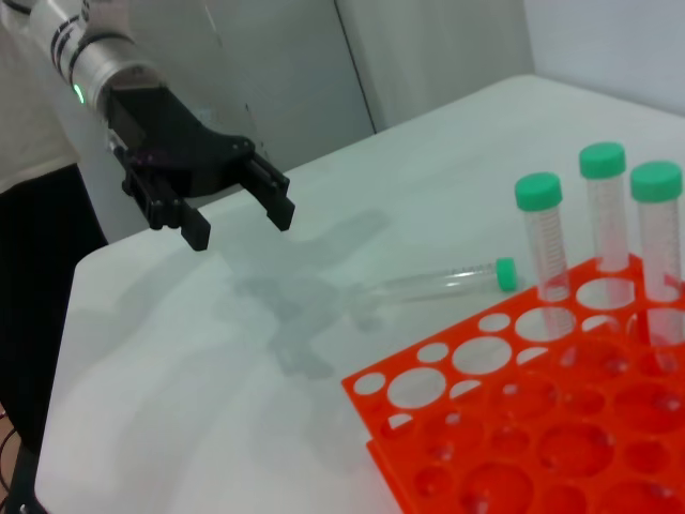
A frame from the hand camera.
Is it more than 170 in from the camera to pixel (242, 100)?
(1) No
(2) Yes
(1)
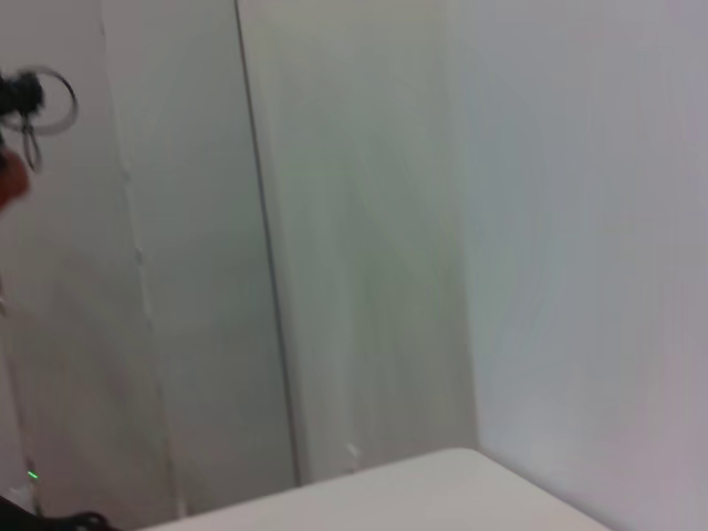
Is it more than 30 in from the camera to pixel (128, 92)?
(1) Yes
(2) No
(1)
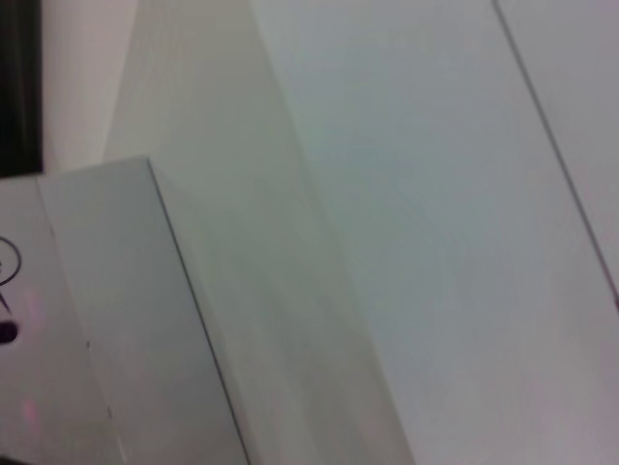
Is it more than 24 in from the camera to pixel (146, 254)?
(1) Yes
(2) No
(1)
